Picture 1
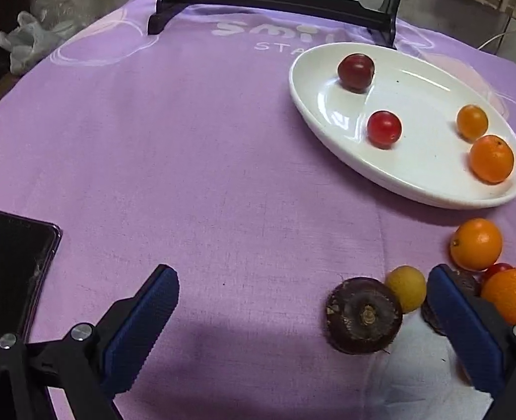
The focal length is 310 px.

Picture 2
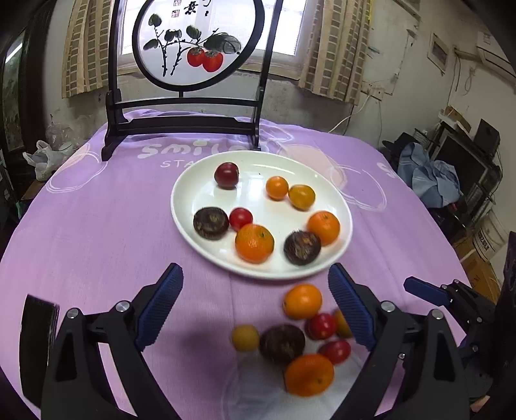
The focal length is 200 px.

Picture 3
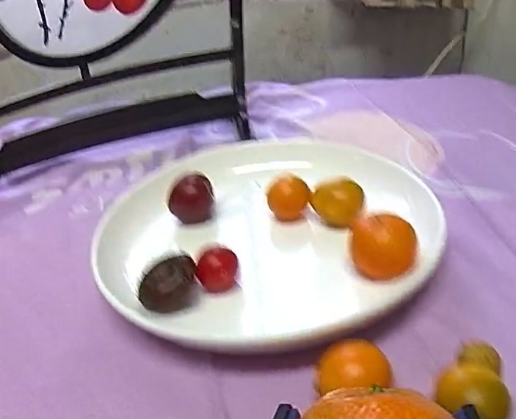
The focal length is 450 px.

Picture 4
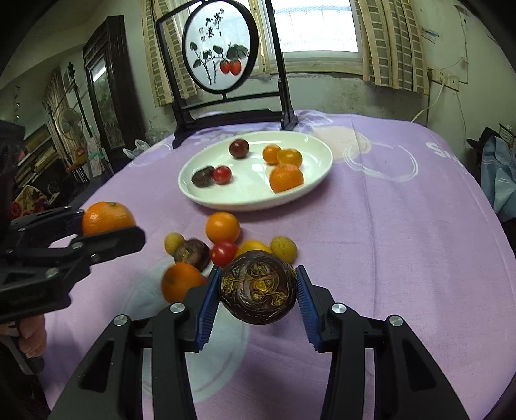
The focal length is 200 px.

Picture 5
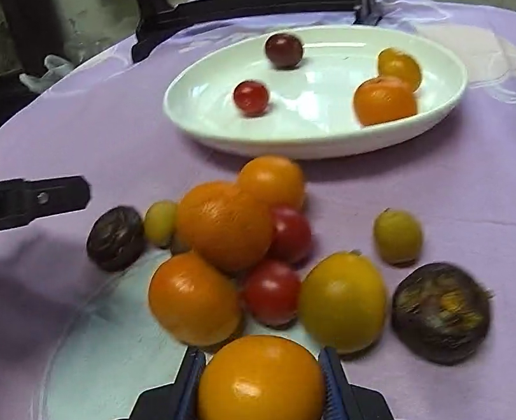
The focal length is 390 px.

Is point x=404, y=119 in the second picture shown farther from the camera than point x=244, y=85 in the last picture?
Yes.
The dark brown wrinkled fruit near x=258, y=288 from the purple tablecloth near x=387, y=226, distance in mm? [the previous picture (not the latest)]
Around 188 mm.
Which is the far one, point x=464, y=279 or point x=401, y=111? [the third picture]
Point x=401, y=111.
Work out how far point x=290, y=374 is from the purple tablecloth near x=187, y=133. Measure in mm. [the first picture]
Around 190 mm.
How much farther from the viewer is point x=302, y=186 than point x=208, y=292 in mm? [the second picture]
Around 97 mm.
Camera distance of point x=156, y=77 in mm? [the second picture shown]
Around 325 mm.
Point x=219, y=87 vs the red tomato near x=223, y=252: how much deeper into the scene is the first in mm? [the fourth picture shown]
Around 265 mm.
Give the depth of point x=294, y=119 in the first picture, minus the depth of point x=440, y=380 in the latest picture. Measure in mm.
120 mm.
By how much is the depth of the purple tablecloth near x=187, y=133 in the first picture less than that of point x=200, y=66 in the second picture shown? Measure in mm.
61 mm.
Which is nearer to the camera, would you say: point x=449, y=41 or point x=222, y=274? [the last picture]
Point x=222, y=274.
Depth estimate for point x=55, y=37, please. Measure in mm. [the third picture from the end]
Around 452 mm.
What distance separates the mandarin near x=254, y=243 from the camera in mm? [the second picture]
Around 206 mm.
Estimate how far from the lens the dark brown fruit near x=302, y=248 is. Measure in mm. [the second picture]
Around 214 mm.
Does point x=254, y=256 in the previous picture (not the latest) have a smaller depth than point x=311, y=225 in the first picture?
Yes.
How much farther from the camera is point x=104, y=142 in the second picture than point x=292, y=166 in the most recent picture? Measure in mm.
114 mm.
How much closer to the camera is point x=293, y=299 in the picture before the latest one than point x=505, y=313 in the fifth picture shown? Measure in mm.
54 mm.
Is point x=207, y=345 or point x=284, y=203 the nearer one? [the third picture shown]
Point x=207, y=345.
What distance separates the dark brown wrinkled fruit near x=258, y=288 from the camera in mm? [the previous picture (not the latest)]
Around 98 mm.
